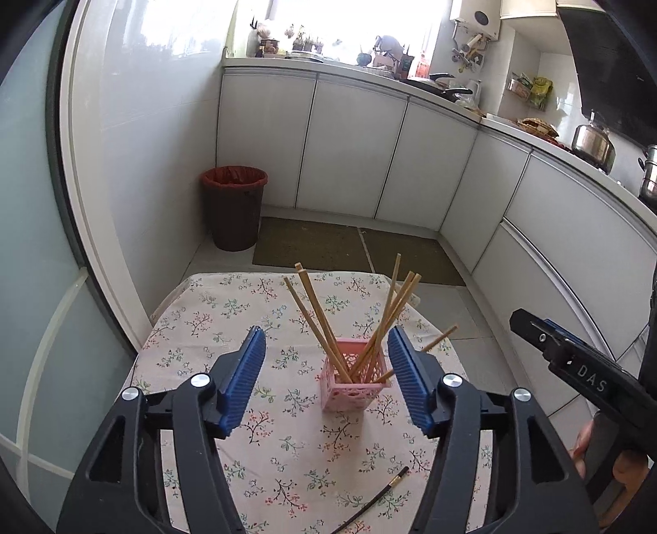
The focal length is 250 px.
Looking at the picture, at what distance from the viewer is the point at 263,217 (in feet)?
4.061

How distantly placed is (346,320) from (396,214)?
0.929 meters

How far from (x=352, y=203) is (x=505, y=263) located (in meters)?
0.761

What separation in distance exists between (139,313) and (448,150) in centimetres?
132.0

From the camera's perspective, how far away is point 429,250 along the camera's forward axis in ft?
4.286

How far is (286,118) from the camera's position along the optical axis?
916 millimetres

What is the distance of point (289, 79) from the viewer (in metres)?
0.802

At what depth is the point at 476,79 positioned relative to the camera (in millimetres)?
1110

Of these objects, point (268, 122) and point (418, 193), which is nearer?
point (268, 122)

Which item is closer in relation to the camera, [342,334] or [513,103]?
[342,334]

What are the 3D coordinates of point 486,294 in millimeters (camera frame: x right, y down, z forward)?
(679, 110, 934)

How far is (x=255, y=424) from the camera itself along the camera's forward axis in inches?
11.99

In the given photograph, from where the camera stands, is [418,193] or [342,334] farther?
[418,193]

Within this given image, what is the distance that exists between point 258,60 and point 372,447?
121.5 cm

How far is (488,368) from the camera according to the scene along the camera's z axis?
29.62 inches

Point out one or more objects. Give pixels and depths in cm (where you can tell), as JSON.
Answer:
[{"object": "red liner", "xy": [236, 176], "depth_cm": 98.6}, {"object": "pink perforated holder", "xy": [354, 389], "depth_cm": 29.5}, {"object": "floral tablecloth", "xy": [230, 312], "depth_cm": 44.9}, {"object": "dark chopstick", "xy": [382, 493]}]

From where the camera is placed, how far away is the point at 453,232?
3.942 ft

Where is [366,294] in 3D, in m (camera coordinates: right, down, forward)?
(0.082, 0.055, 0.549)
